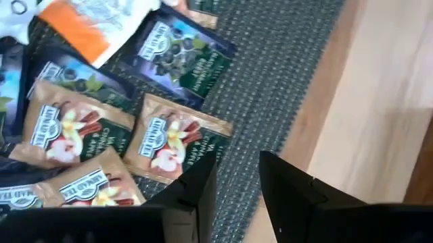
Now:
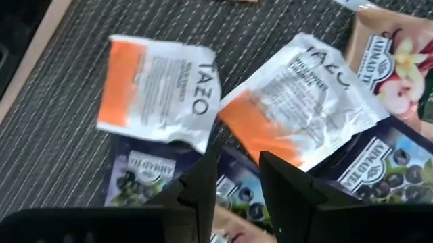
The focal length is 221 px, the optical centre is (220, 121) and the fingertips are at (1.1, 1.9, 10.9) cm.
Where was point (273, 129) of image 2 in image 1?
[84, 21]
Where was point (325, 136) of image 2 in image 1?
[124, 23]
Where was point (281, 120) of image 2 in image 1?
[89, 14]
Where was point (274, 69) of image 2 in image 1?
out of view
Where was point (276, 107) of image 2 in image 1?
[85, 5]
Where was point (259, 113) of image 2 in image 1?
[71, 10]
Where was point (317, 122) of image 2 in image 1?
[118, 14]
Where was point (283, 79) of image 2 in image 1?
out of view
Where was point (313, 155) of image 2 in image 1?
[118, 37]
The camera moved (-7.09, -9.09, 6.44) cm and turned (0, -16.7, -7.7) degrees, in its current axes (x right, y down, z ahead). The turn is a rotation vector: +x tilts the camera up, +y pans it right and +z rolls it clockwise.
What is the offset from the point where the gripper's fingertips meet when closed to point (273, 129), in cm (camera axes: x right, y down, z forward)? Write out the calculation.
Match in image 1: (84, 21)
Lens distortion: small
Without the rotation = (84, 21) rotated by (0, 16.7, 7.7) degrees = (173, 21)
Shift in y = 21 - 129 = -108 px
Pixels from centre = 21 - 121 = -100 px
Depth = (focal length * move down - pixels from centre * move ahead) / shift = (221 * (-9.09) - (-100) * 6.44) / (-108) = (-2008.89 - (-644)) / (-108) = -1364.89 / (-108) = 12.6 cm
Right of the camera = (x - centre x) * depth / focal length = (273 - 220) * 12.6 / 221 = 3.0 cm
Down from the camera = (y - centre y) * depth / focal length = (129 - 121) * 12.6 / 221 = 0.5 cm
Offset = (right, down, depth) - fingertips = (3.0, 0.5, 12.6) - (1.1, 1.9, 10.9) = (1.9, -1.4, 1.7) cm
Would closing now pinch that exact spot? no
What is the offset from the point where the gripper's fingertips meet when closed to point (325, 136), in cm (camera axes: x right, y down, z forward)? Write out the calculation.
Match in image 1: (124, 23)
Lens distortion: small
Without the rotation = (124, 23) rotated by (0, 16.7, 7.7) degrees = (206, 23)
Shift in x = 206 - 325 = -119 px
Pixels from centre = 206 - 220 = -14 px
Depth = (focal length * move right - pixels from centre * move ahead) / shift = (221 * (-7.09) - (-14) * 6.44) / (-119) = (-1566.89 - (-90.16)) / (-119) = -1476.73 / (-119) = 12.4 cm
Right of the camera = (x - centre x) * depth / focal length = (325 - 220) * 12.4 / 221 = 5.9 cm
Down from the camera = (y - centre y) * depth / focal length = (136 - 121) * 12.4 / 221 = 0.8 cm
Offset = (right, down, depth) - fingertips = (5.9, 0.8, 12.4) - (1.1, 1.9, 10.9) = (4.8, -1.1, 1.5) cm
Would closing now pinch that exact spot? no
